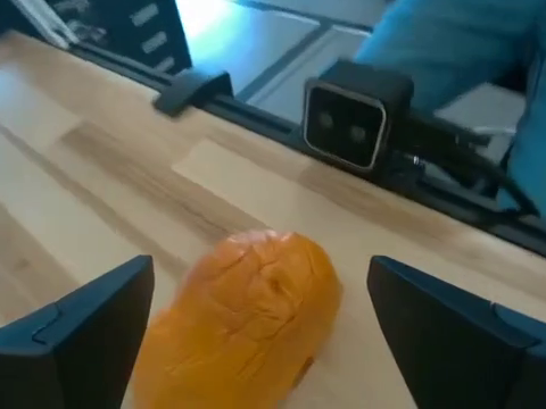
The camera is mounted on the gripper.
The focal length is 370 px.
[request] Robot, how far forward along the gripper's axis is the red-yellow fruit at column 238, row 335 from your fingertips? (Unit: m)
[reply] 0.007
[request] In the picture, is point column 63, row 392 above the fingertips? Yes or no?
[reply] no
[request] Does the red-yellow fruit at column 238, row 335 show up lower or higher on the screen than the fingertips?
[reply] lower
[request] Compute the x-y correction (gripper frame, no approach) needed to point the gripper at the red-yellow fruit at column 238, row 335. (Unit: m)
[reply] left 0.009; down 0.029
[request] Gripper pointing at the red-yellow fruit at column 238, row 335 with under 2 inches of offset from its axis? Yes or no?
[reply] yes
